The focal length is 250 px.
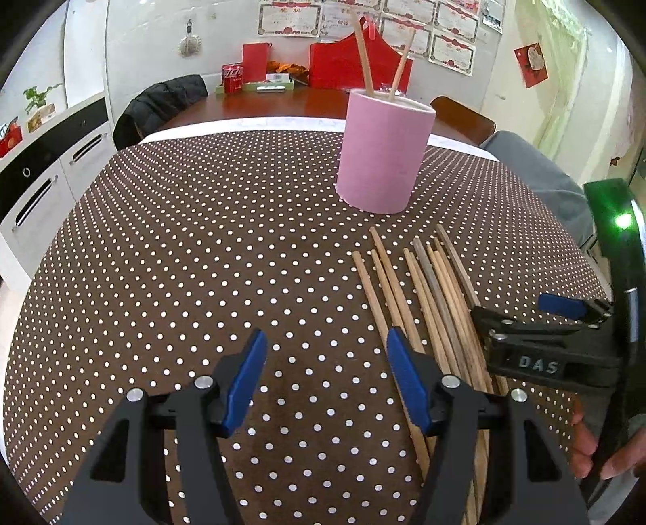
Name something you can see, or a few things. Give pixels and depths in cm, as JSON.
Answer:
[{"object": "black jacket", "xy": [162, 105], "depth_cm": 49.4}, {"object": "brown dotted tablecloth", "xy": [202, 263], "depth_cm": 17.0}, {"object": "pink cylindrical holder", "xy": [384, 156], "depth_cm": 18.8}]

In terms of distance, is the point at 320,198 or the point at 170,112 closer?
the point at 320,198

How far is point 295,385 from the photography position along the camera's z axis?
0.124m

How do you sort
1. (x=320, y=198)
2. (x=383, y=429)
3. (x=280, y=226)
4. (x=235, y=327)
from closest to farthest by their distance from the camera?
(x=383, y=429) < (x=235, y=327) < (x=280, y=226) < (x=320, y=198)

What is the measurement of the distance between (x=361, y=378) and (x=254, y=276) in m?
0.098

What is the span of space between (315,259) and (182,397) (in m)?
0.137

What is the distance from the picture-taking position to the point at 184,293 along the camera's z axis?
5.98 inches

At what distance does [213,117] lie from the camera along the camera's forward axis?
0.426 m

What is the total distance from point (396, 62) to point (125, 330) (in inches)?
44.40

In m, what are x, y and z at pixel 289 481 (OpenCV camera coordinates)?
(-0.017, 0.103, 0.088)

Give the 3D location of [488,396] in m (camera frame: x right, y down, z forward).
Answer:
(0.058, 0.045, 0.066)

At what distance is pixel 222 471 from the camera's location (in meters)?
0.042

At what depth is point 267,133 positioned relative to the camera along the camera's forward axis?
0.351 metres

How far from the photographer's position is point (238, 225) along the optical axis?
199 mm

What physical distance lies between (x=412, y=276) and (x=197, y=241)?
17.2 cm

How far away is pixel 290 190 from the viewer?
243mm

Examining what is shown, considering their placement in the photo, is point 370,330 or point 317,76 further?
point 317,76

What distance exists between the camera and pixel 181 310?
143 mm
